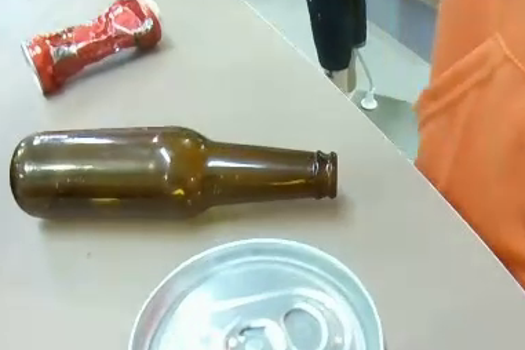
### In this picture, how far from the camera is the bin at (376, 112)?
not in this picture

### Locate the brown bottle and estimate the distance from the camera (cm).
(166, 174), 26 cm

